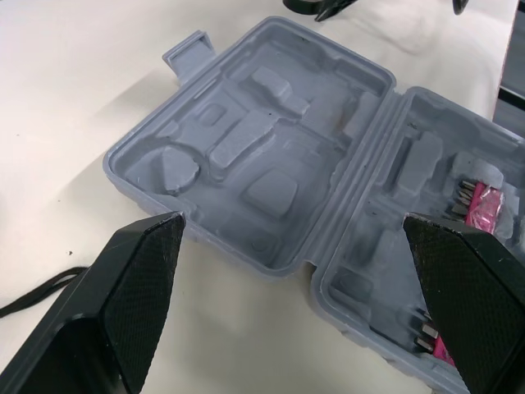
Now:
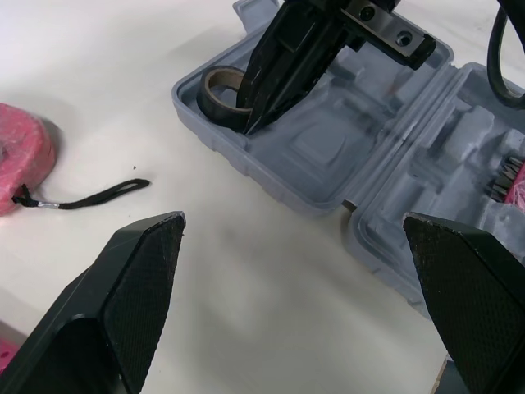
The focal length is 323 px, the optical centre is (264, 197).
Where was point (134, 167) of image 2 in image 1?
[70, 253]
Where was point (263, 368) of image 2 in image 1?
out of view
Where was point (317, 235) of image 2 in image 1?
[280, 300]
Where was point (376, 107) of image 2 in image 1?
[327, 143]
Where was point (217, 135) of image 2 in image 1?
[159, 206]
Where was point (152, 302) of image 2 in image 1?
on the gripper
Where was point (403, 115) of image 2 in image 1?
[353, 153]
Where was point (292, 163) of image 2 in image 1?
[244, 225]
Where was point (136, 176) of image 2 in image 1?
[74, 265]
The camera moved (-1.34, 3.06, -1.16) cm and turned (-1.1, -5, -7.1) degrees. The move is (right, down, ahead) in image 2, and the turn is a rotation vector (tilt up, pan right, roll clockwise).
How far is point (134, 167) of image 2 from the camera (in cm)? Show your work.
In image 1: (70, 253)
Lens distortion: small
Corrected for the turn = (70, 253) rotated by (1.1, 5, 7.1) degrees = (102, 223)
Shift in y = 223 - 167 = 56 px
Pixels from centre = 223 - 197 = 26 px
Depth = (focal length * move down - pixels from centre * move ahead) / shift = (323 * 3.06 - 26 * (-1.16)) / 56 = (988.38 - (-30.16)) / 56 = 1018.54 / 56 = 18.2 cm
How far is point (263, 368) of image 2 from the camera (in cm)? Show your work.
In image 1: out of view, so can't triangulate
Estimated depth: about 14.3 cm
